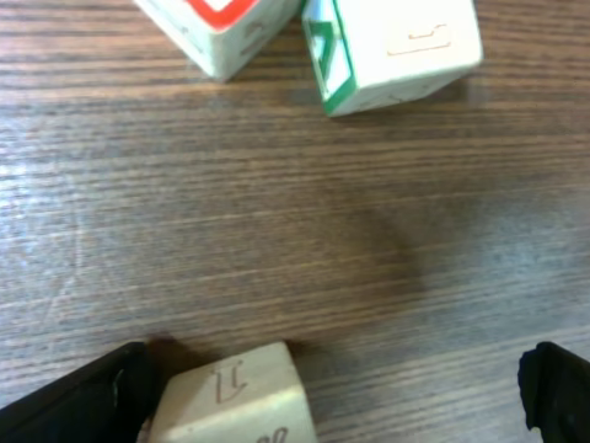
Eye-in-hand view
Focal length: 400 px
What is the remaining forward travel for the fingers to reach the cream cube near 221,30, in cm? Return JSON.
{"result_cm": 0.9}
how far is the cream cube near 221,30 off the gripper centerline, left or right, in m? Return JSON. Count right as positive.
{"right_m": -0.021}
